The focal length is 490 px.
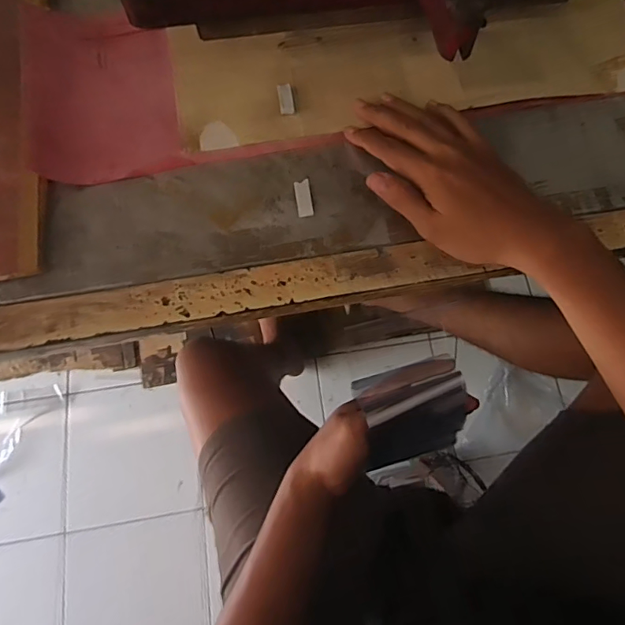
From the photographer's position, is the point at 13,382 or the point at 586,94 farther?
the point at 13,382

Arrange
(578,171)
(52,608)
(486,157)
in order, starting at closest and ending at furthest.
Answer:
(486,157) < (578,171) < (52,608)

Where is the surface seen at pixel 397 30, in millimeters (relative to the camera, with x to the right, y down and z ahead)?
(81, -268, 436)

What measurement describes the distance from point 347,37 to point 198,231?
235 millimetres

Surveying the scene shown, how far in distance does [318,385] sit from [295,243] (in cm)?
91.0

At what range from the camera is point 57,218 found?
391 mm

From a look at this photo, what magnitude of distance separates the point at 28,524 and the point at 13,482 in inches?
4.00

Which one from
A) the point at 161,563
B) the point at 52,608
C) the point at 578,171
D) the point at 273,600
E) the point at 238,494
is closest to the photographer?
the point at 578,171

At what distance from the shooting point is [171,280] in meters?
0.388

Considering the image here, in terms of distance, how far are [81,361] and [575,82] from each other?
1.210 m

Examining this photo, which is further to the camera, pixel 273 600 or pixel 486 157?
pixel 273 600

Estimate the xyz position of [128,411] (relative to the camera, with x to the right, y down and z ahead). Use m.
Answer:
(-0.446, 0.231, 1.265)

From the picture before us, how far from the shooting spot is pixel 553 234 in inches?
13.20

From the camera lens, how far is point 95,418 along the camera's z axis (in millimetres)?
1259

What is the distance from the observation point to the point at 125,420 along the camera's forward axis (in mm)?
1264

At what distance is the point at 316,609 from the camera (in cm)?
48.6

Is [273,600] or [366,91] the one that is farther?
[273,600]

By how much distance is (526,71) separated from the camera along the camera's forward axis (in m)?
0.434

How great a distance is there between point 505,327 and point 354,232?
467mm

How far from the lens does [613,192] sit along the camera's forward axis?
15.88 inches

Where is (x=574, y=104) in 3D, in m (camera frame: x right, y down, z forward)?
(0.241, -0.192, 0.423)

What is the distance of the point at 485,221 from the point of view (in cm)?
34.4

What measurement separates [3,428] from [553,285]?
1307mm
